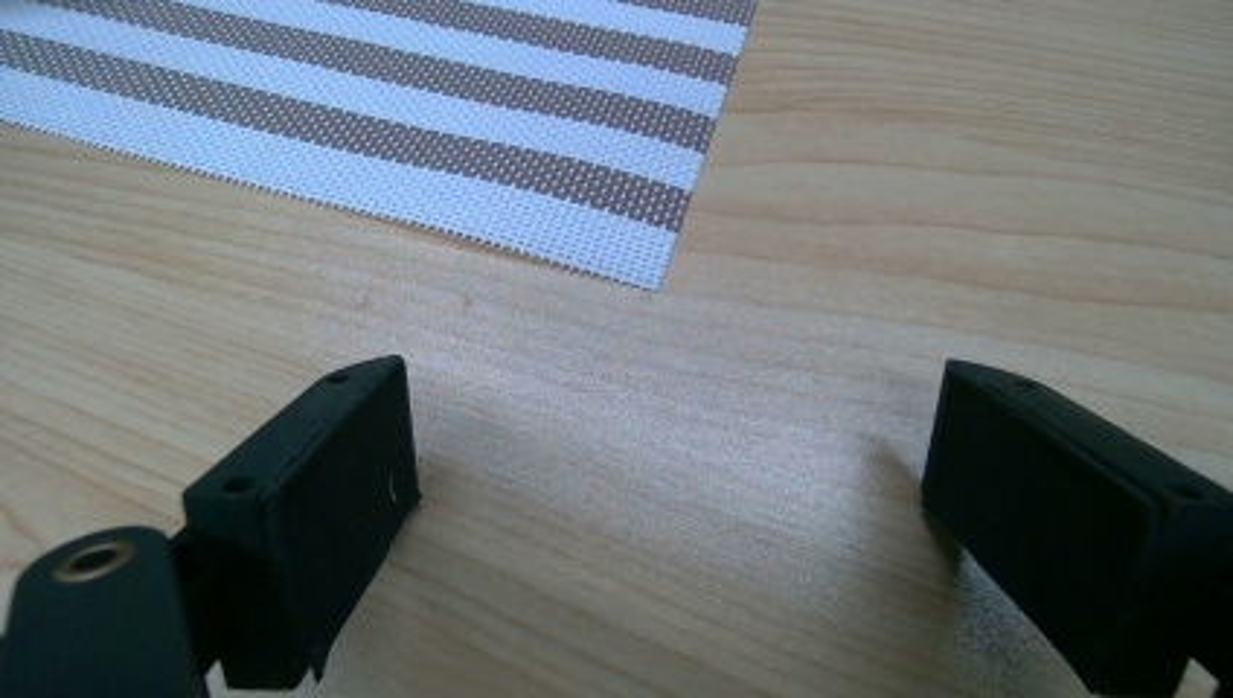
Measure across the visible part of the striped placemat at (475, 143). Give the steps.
Real span ≈ 13.4 cm
Opposite edges: (91, 143), (705, 143)
Span in pixels = 705 − 91 = 614 px
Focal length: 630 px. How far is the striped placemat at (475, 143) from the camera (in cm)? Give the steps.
Depth = focal length × real span / span in pixels = 630 × 13.4 / 614 = 13.7 cm
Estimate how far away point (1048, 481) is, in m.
0.061
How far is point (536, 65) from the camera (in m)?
0.149
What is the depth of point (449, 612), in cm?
9.3
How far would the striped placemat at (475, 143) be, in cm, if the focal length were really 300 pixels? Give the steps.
Depth = focal length × real span / span in pixels = 300 × 13.4 / 614 = 6.5 cm
